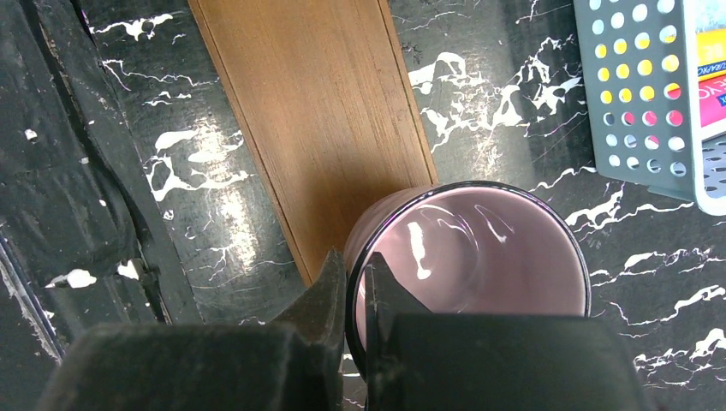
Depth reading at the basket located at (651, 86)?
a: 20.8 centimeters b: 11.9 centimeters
a
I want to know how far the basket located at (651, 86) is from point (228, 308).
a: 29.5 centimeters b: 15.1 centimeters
a
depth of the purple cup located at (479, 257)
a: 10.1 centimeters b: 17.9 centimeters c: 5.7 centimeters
b
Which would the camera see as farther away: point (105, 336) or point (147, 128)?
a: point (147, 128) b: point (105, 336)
a
